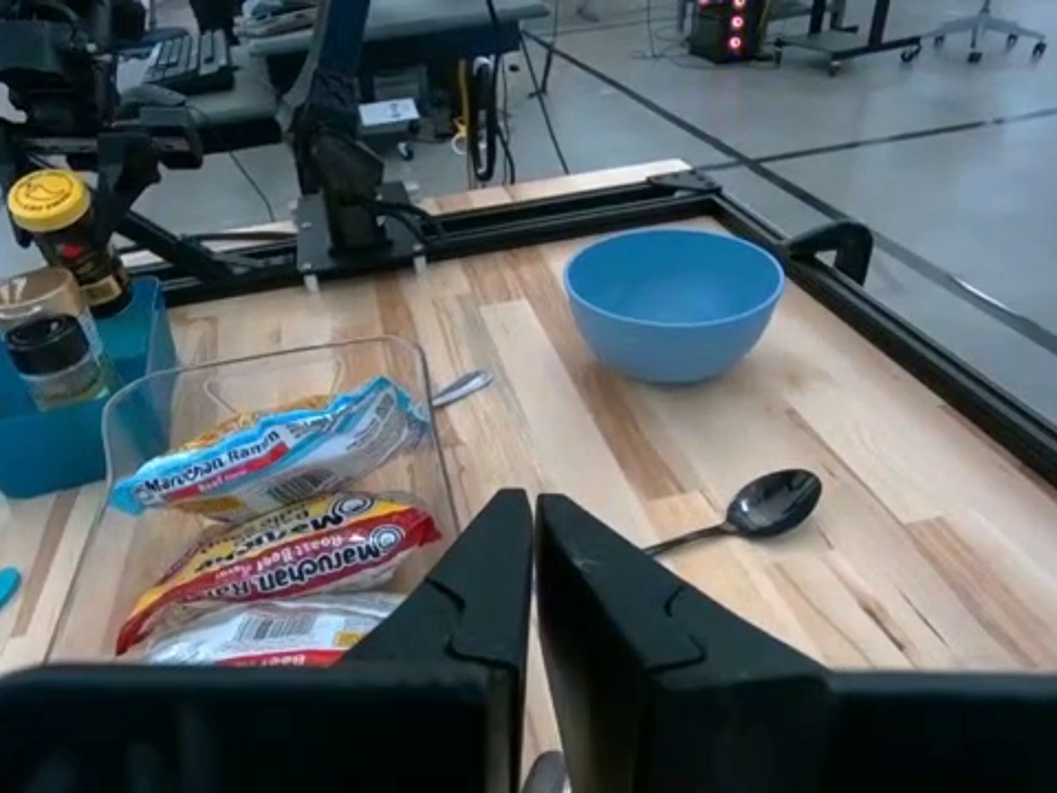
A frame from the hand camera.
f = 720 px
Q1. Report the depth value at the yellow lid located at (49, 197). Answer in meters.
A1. approximately 0.480 m

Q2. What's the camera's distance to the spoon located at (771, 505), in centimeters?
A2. approximately 39.0 cm

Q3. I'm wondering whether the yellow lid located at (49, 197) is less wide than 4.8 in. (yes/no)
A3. yes

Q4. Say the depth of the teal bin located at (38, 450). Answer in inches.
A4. approximately 17.9 in

